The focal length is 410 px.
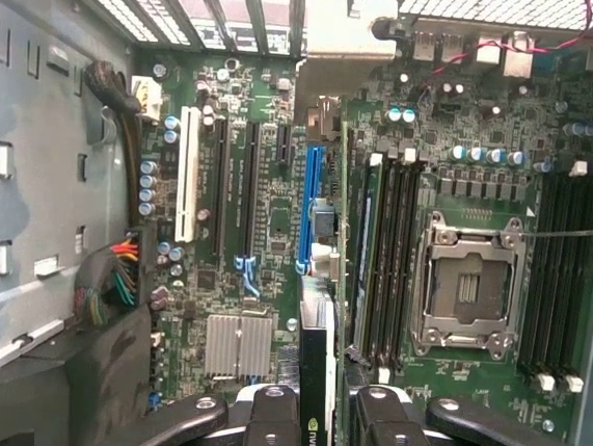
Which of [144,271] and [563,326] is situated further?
[563,326]

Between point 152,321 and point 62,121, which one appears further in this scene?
point 152,321

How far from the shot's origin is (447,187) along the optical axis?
0.897 ft

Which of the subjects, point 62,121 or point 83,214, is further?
point 83,214

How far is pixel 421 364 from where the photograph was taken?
289 mm

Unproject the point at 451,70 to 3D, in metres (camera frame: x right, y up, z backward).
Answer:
(0.101, 0.100, -0.268)

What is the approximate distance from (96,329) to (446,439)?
178mm

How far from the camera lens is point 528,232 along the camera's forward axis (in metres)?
0.282

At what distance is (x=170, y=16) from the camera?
0.705 ft

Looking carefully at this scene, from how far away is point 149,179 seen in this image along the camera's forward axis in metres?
0.269

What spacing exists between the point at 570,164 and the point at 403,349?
16.6cm

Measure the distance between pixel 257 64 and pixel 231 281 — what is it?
0.478 ft

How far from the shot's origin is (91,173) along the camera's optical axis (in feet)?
0.746

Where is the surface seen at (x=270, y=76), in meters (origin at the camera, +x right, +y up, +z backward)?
(-0.017, 0.097, -0.272)

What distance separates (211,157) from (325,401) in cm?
19.5

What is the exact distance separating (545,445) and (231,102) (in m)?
0.248

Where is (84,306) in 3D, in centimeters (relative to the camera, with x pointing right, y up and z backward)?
(-11.0, -4.3, -21.1)

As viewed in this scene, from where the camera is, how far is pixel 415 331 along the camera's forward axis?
284 millimetres

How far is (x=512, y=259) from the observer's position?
278 millimetres

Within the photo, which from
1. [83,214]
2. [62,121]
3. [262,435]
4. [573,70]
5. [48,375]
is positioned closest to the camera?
[262,435]

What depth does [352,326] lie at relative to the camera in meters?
0.283

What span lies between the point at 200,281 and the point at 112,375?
88 millimetres

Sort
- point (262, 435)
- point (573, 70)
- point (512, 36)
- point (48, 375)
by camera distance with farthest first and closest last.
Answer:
1. point (573, 70)
2. point (512, 36)
3. point (48, 375)
4. point (262, 435)
